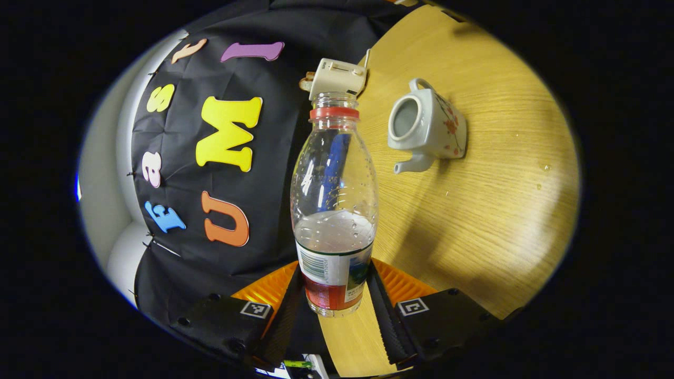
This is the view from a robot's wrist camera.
1. Point (237,111) vs point (433,181): how much deeper into the scene is the first?
0.324m.
2. How far is point (230,86) from where the picture was taken?
0.453m.
3. Is point (342,266) out past 0.06m from the camera?
Yes.
4. the white flowered teapot seen at (427,126) or point (245,259) nearer to camera
The white flowered teapot seen at (427,126).
5. Estimate the camera's range to point (415,306).
0.056m.
6. depth of point (243,295)
0.069m.
